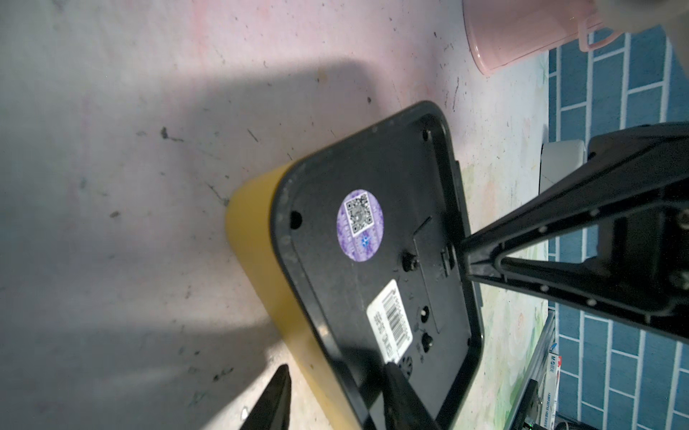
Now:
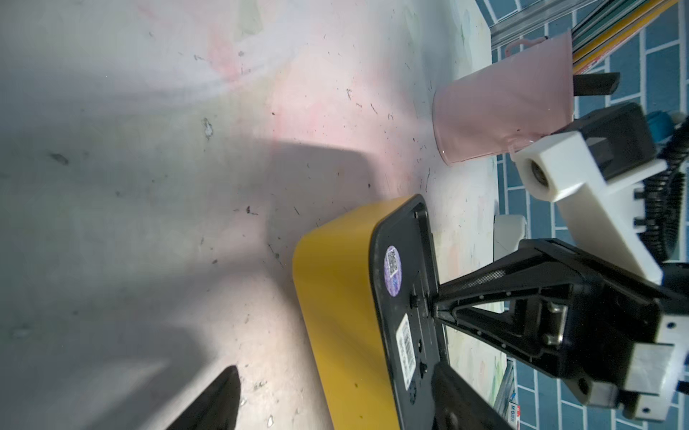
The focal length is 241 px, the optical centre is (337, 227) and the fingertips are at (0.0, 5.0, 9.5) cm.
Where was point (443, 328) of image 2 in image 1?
[473, 287]
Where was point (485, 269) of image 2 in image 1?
[544, 195]
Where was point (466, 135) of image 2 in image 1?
[510, 23]
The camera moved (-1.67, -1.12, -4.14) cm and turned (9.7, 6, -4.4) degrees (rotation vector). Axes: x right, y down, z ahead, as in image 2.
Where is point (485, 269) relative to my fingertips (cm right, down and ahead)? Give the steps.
In image 1: (544, 195)
Lens distortion: small
With the camera's turn undone = (544, 195) rotated by (-9.7, -6, 4.4) degrees = (503, 251)
Shift in x = 503 - 485 = 18 px
Pixels from centre = 503 - 337 = 166 px
Depth = (focal length * move right - pixels from centre * move ahead) / shift = (241 * (-1.67) - 166 * (-4.14)) / 18 = (-402.47 - (-687.24)) / 18 = 284.77 / 18 = 15.8 cm
Right of the camera ~ 9.7 cm
Down from the camera ~ 2.6 cm
Offset = (right, down, depth) - fingertips = (9.7, 2.6, 15.8) - (0.0, 5.0, 9.5) = (9.7, -2.4, 6.3) cm
Would closing now pinch that exact spot? no
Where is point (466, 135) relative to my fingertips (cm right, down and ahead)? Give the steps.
In image 1: (510, 23)
Lens distortion: small
With the camera's turn undone = (510, 23) rotated by (-9.7, -6, 4.4) degrees = (470, 105)
Shift in y = 105 - 135 = -30 px
Pixels from centre = 105 - 227 = -122 px
Depth = (focal length * move down - pixels from centre * move ahead) / shift = (241 * (-1.12) - (-122) * (-4.14)) / (-30) = (-269.92 - 505.08) / (-30) = -775 / (-30) = 25.8 cm
Right of the camera ~ 13.8 cm
Down from the camera ~ -9.2 cm
Offset = (right, down, depth) - fingertips = (13.8, -9.2, 25.8) - (0.0, 5.0, 9.5) = (13.8, -14.2, 16.3) cm
Would closing now pinch that exact spot? no
